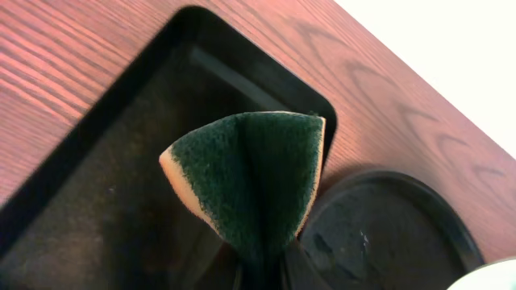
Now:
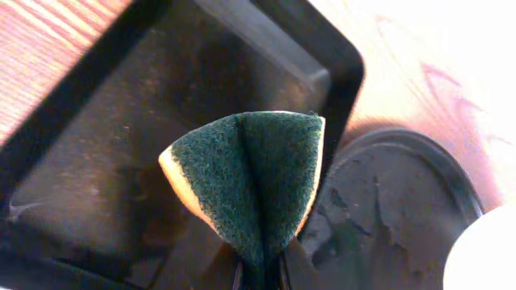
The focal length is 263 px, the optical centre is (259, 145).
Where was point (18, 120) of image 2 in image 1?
[11, 191]
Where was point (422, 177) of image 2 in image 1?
[409, 216]
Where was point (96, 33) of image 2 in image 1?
[87, 106]
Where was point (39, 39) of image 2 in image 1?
[34, 116]
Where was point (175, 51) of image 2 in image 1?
[158, 115]
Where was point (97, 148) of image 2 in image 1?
[83, 212]
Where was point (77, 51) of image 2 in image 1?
[69, 123]
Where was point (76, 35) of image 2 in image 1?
[69, 109]
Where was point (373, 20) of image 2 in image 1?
[347, 70]
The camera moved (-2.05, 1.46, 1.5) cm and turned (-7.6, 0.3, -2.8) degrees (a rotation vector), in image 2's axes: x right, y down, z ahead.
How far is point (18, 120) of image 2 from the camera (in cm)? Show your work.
Match in image 1: (11, 191)
Lens distortion: small
Without the rotation = (11, 191) rotated by (7.6, -0.3, 2.8) degrees = (10, 144)
Disparity in y = 144 - 120 = 24 px
Pixels from centre = 144 - 145 = -1 px
Depth = (focal length * move down - pixels from centre * move ahead) / disparity = (263 * 1.46 - (-1) * 1.5) / 24 = (383.98 - (-1.5)) / 24 = 385.48 / 24 = 16.1 cm
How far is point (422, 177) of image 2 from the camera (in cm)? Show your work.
Match in image 1: (409, 216)
Lens distortion: small
Without the rotation = (409, 216) rotated by (7.6, -0.3, 2.8) degrees = (400, 186)
Disparity in x = 400 - 422 = -22 px
Pixels from centre = 400 - 259 = 141 px
Depth = (focal length * move right - pixels from centre * move ahead) / disparity = (263 * (-2.05) - 141 * 1.5) / (-22) = (-539.15 - 211.5) / (-22) = -750.65 / (-22) = 34.1 cm
